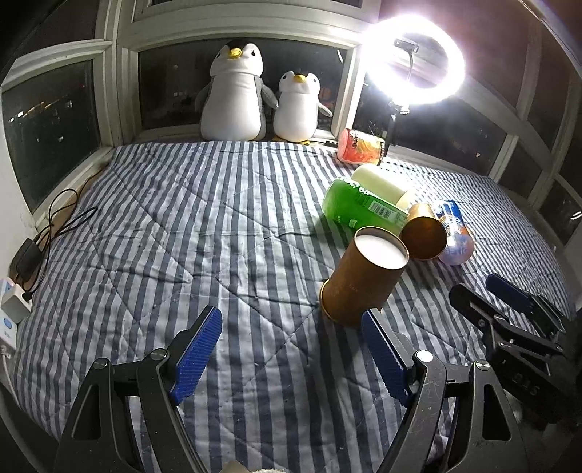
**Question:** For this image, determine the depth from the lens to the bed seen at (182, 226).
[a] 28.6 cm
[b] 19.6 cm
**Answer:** a

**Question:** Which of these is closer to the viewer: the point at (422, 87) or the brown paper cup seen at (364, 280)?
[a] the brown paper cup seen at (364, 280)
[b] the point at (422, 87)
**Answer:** a

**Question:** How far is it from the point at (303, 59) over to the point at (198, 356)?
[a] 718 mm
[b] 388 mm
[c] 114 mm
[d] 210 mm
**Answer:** a

